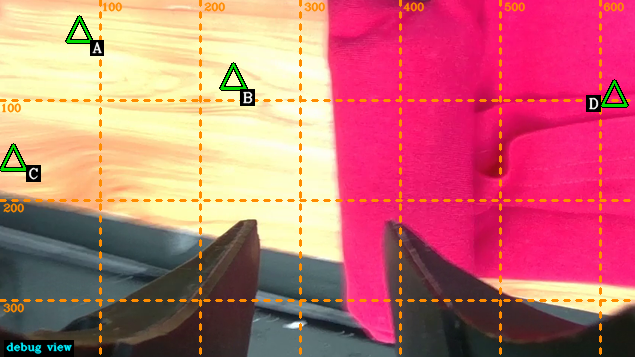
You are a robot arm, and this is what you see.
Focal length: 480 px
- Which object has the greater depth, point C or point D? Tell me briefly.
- Looks like point C.
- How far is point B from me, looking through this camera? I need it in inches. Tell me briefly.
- Looks like 9.3 in.
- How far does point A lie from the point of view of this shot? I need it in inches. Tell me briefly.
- About 10.3 in.
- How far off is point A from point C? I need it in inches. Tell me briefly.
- That's roughly 3.9 in.
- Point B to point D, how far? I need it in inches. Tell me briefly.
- Just about 6.6 in.
